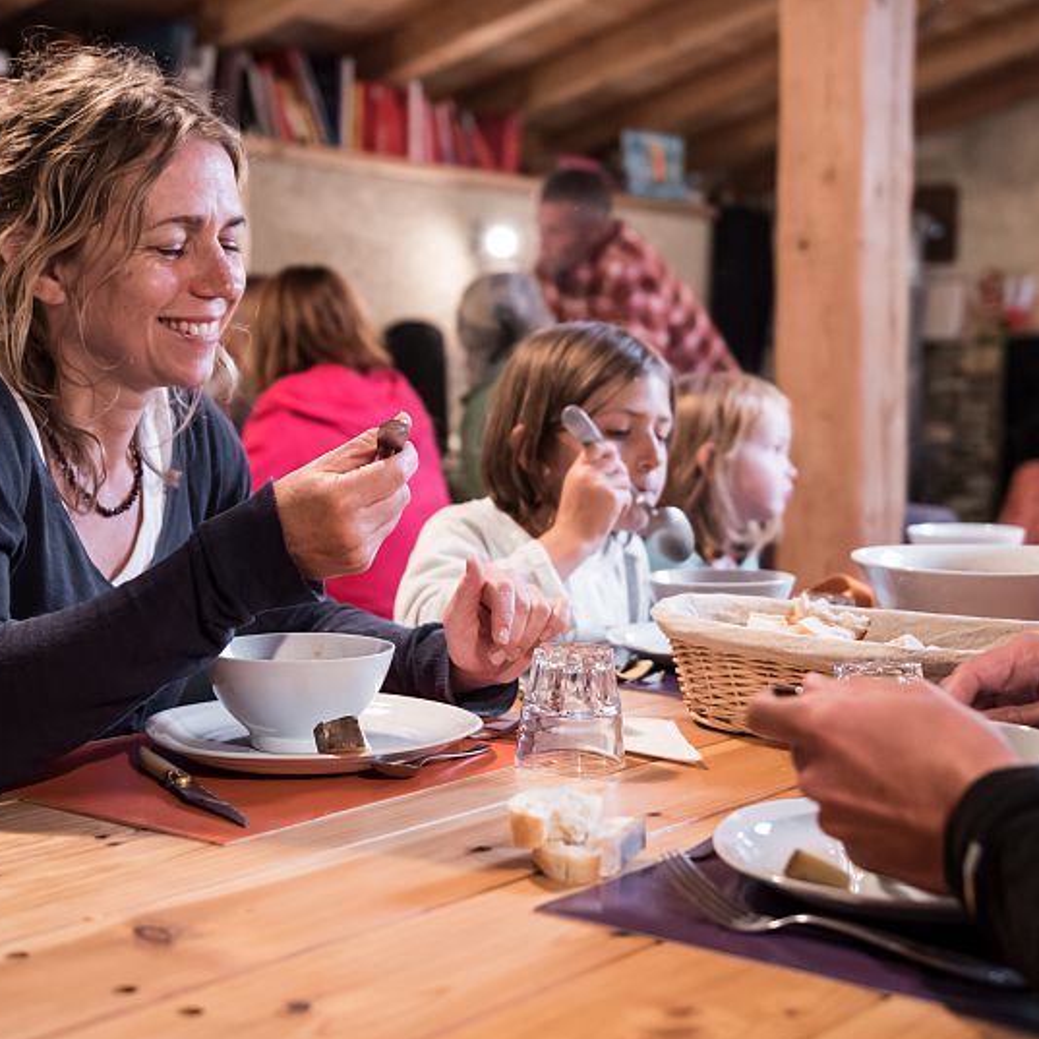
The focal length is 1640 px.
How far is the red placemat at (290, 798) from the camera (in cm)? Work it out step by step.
Opposite edges: (11, 798), (509, 742)
True size ≈ 39.8 cm
Size in the image = sqrt((509 - 11)^2 + (798 - 742)^2) = 501 px
Depth = focal length * true size / size in the image = 1640 * 39.8 / 501 = 130.3 cm
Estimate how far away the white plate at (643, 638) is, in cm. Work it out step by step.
Opposite edges: (607, 638), (670, 645)
True size ≈ 7.5 cm
Size in the image = sqrt((670 - 607)^2 + (645 - 638)^2) = 63 px
Depth = focal length * true size / size in the image = 1640 * 7.5 / 63 = 195.2 cm
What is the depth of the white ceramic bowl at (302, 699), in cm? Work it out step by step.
Opposite edges: (211, 670), (389, 670)
True size ≈ 15.0 cm
Size in the image = 389 - 211 = 178 px
Depth = focal length * true size / size in the image = 1640 * 15.0 / 178 = 138.2 cm
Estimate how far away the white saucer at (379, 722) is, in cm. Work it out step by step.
Opposite edges: (153, 743), (481, 731)
True size ≈ 29.1 cm
Size in the image = sqrt((481 - 153)^2 + (743 - 731)^2) = 328 px
Depth = focal length * true size / size in the image = 1640 * 29.1 / 328 = 145.5 cm
